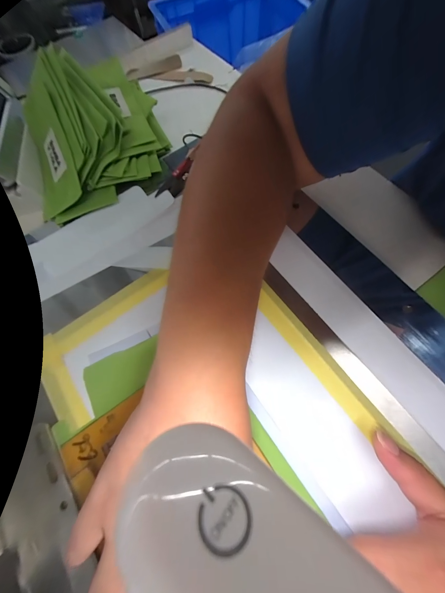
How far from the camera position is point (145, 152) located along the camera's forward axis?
0.280m

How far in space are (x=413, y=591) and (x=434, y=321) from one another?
25.0 cm

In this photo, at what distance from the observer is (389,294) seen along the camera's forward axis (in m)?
0.302

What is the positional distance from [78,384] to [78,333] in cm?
4.8

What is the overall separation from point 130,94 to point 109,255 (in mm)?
230

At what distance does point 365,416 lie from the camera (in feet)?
0.614

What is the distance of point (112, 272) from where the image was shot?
0.811 feet

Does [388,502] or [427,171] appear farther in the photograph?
[427,171]

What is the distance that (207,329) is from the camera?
134 mm

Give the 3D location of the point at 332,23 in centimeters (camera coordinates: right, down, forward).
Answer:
(7.0, -17.4, 13.9)

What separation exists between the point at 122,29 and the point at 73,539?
2.032m

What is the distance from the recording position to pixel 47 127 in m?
0.266

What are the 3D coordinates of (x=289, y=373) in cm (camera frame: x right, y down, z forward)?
(6.9, 7.9, 22.3)

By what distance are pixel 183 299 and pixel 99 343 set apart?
132 millimetres

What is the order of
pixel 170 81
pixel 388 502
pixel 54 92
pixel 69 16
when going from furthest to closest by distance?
pixel 69 16 → pixel 170 81 → pixel 54 92 → pixel 388 502

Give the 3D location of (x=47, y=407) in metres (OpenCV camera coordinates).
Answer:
(-0.163, 0.104, 0.203)

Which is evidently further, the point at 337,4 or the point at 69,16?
the point at 69,16

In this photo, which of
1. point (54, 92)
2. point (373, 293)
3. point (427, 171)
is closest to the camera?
point (427, 171)

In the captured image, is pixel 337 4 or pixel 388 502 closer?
pixel 337 4

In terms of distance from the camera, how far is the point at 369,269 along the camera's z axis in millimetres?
303

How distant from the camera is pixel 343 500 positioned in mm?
172

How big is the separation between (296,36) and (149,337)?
10.57 inches

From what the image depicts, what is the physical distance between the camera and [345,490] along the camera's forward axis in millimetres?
175
